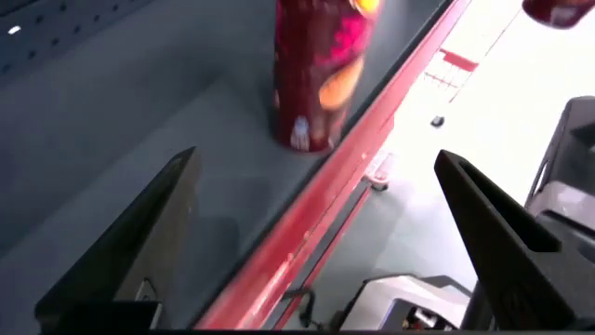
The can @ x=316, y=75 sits 7.8 in from the camera.
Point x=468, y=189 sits 4.0 in from the camera.
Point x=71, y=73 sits 11.9 in from the camera.
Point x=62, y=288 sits 2.6 in from the camera.
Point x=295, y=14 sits 6.7 in from the camera.
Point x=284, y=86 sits 8.6 in from the camera.
